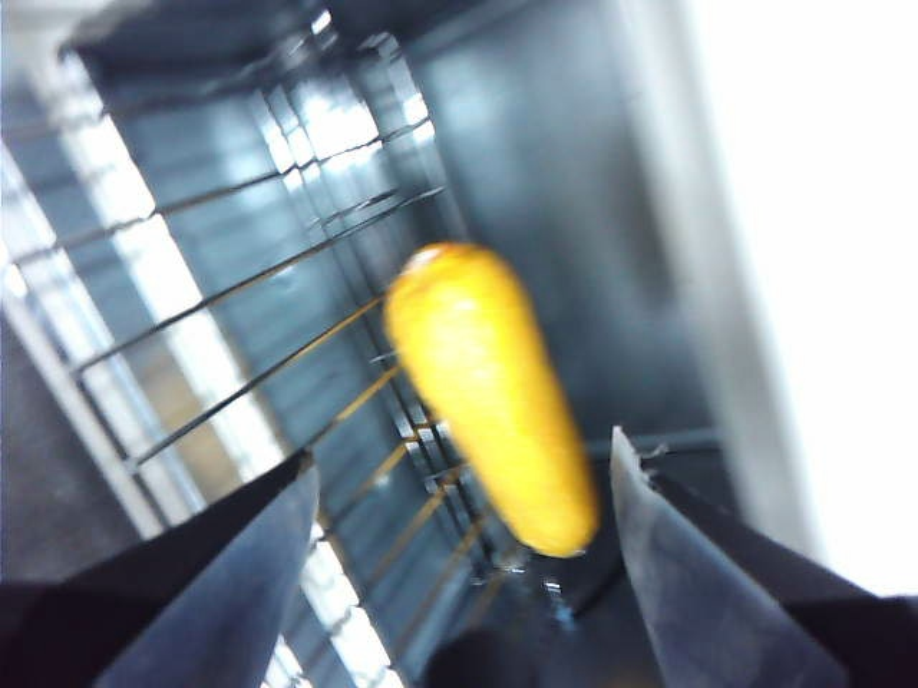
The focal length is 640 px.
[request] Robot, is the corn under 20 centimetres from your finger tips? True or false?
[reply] true
